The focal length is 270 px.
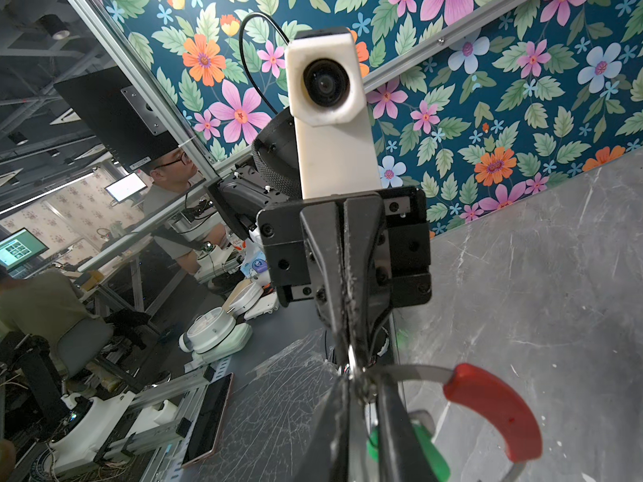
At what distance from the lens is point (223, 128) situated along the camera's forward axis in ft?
2.23

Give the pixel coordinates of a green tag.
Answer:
(433,453)

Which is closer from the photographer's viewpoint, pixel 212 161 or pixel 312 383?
pixel 312 383

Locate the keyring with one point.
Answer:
(496, 411)

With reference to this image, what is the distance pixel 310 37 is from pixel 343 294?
112 mm

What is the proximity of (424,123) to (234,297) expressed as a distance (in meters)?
0.74

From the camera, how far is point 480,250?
0.56 meters

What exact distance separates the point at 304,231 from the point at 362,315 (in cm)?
6.5

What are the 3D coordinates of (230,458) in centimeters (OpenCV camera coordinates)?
(-16.1, 37.4, 54.0)

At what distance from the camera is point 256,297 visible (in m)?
0.87

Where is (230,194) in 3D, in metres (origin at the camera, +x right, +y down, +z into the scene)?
(-0.127, -0.065, 0.416)

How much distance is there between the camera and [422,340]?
1.593 feet

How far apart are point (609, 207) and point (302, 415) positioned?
692 millimetres

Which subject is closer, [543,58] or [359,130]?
[359,130]

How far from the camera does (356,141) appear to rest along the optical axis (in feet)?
0.47

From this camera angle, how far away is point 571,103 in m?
0.54

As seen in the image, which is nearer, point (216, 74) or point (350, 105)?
point (350, 105)

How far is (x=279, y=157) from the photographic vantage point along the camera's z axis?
0.23m

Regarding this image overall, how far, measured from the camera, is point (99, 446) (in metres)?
0.76
